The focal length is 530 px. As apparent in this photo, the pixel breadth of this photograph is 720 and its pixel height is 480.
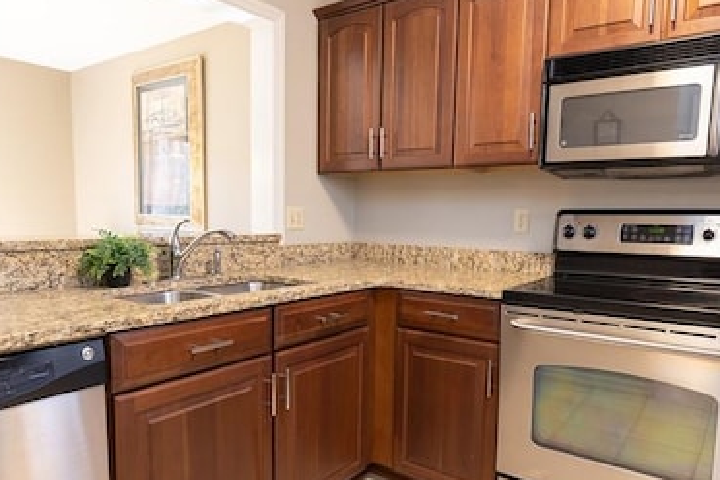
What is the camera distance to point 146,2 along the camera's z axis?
3.19m

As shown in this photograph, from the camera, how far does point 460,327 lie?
75.7 inches

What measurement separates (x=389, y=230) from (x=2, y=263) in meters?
1.73

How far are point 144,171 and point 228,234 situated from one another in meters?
2.17

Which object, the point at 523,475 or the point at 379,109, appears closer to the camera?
the point at 523,475

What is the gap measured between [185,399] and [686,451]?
4.73 feet

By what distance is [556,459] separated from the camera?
1.70 m

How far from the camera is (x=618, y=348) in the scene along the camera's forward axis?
156 cm

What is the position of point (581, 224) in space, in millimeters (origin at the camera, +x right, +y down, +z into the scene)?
(893, -56, 2141)

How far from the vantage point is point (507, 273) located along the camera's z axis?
240cm

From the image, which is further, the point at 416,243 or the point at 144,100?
the point at 144,100

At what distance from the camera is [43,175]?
4.64 metres

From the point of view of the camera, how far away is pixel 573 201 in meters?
2.25

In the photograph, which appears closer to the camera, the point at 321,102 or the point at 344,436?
the point at 344,436

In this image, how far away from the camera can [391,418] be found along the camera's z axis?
2121mm

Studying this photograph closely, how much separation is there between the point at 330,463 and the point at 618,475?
0.99 m

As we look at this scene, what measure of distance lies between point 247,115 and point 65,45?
1782 mm

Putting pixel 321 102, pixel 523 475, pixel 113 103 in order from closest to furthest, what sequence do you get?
1. pixel 523 475
2. pixel 321 102
3. pixel 113 103

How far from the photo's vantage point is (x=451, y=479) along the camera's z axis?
1.97 m

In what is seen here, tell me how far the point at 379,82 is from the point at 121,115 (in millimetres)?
2695

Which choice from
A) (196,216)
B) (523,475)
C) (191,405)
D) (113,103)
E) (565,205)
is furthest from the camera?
(113,103)

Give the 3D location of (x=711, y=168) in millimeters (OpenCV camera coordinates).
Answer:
(1153, -230, 1750)

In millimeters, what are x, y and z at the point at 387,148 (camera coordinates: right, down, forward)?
(123, -403, 2436)
